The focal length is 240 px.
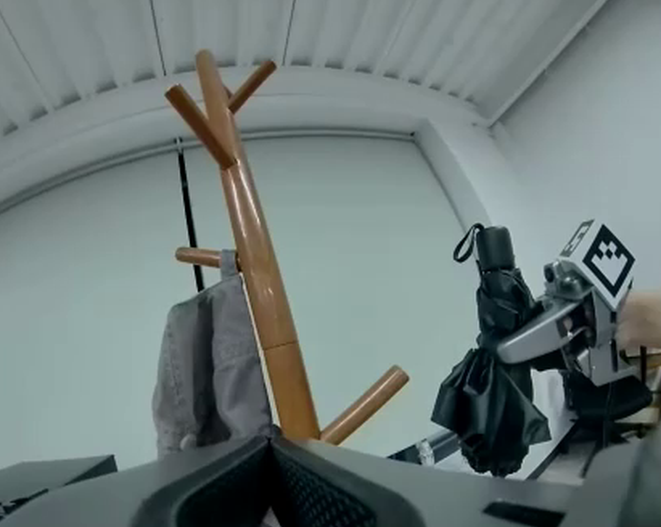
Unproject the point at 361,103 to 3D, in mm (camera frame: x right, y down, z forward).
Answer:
(229, -1034, 1525)

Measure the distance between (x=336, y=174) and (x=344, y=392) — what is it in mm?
1192

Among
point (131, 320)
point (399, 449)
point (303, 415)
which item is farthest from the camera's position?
point (399, 449)

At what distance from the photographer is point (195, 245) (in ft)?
3.464

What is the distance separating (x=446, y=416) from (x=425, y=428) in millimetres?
1103

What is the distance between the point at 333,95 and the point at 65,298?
1877 millimetres

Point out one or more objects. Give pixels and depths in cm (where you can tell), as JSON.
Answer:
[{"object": "held umbrella", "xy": [491, 373]}, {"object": "garment", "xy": [201, 373], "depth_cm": 15.9}, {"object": "stand", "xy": [258, 309], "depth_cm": 18.5}]

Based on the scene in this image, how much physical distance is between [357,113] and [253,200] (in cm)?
167.7

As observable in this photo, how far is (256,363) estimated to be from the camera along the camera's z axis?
169 mm

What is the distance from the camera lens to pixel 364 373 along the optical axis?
3.394ft

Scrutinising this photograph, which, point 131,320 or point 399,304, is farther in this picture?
point 399,304

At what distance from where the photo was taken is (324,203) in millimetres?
1343

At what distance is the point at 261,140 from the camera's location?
1428 mm

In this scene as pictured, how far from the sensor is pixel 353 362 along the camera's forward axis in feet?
3.410

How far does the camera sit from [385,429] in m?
0.957

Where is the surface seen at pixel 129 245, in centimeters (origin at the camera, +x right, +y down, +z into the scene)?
(-96.2, -13.8, 94.7)

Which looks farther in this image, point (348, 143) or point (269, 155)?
point (348, 143)

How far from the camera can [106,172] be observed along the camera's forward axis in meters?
1.063
